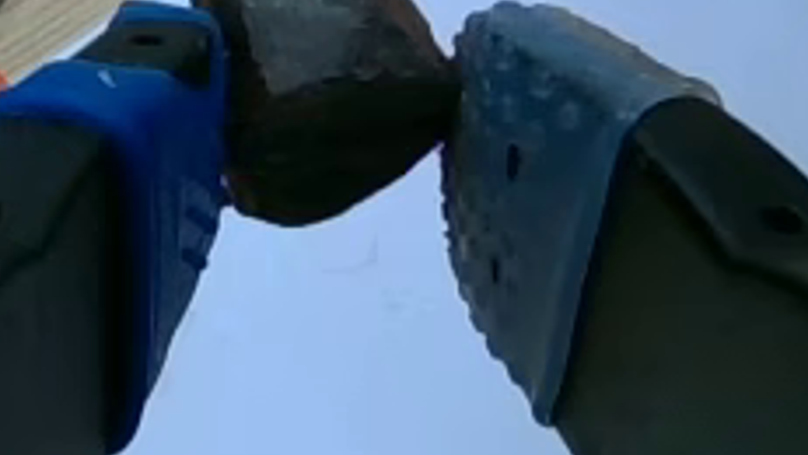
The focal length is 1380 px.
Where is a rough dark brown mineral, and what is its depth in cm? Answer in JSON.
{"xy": [344, 82], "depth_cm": 13.7}
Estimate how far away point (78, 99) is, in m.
0.117
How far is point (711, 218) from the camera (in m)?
0.100
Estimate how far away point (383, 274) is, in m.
0.300
